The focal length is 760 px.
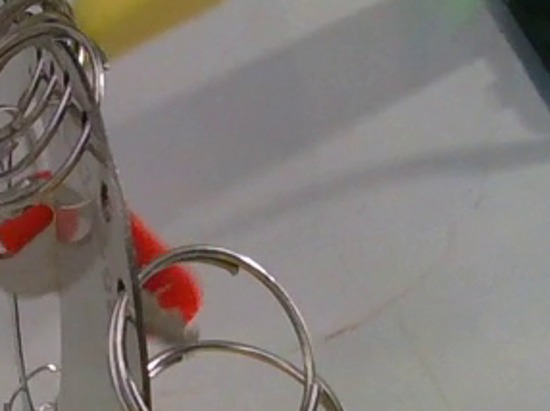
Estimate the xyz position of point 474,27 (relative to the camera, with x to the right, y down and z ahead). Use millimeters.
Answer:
(101, -92, 411)

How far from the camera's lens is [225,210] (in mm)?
367

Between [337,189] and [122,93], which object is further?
[122,93]

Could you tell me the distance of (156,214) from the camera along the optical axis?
0.371 m

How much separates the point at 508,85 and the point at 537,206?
71 millimetres

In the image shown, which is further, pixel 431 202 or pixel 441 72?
pixel 441 72

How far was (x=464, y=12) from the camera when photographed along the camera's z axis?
1.373ft

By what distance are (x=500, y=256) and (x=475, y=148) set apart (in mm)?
58

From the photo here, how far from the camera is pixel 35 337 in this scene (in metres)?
0.341

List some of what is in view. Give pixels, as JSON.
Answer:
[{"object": "keyring", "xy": [229, 385]}]

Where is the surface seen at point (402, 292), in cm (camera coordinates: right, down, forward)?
(5.2, 3.6, 32.8)

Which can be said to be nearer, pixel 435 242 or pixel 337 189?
pixel 435 242

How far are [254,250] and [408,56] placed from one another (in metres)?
0.137

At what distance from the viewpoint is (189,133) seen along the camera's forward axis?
1.310ft

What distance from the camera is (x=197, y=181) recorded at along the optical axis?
0.380 metres

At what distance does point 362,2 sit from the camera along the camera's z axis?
0.436 meters

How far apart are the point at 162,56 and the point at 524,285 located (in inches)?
9.15

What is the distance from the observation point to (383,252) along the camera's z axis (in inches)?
13.44
